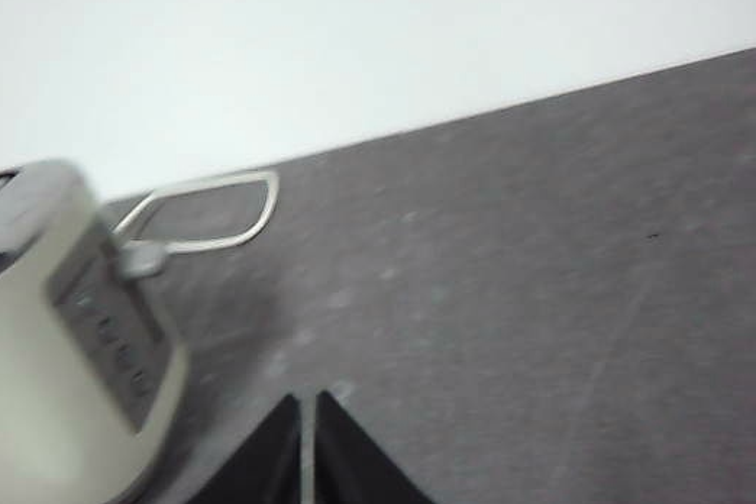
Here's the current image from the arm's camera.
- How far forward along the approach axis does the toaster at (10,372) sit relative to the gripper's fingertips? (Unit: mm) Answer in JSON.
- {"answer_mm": 171}
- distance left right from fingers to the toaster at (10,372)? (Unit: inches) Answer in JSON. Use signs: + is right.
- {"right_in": -5.6}
